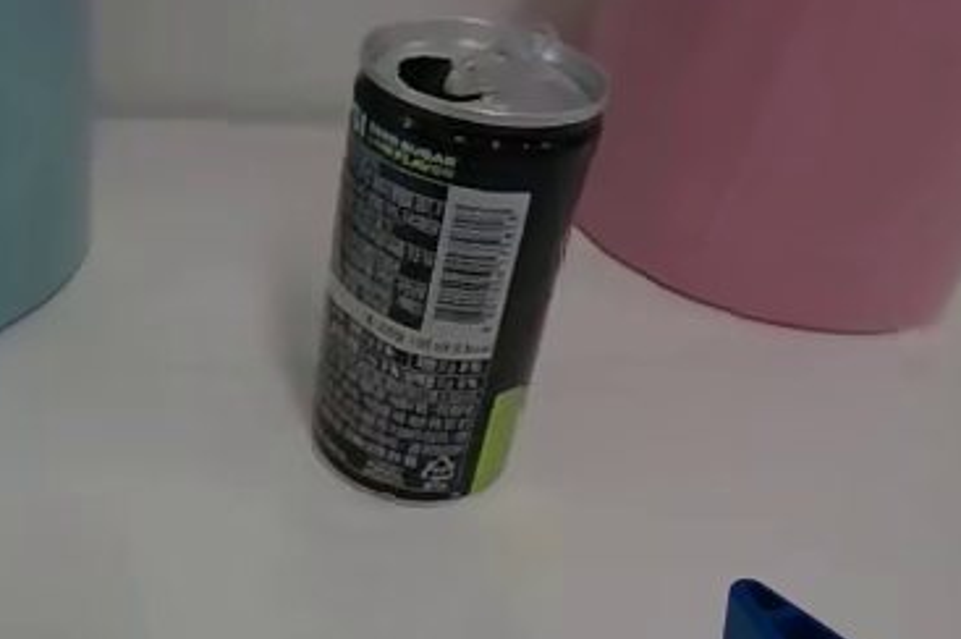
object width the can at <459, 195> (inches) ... 2
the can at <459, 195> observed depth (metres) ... 0.20
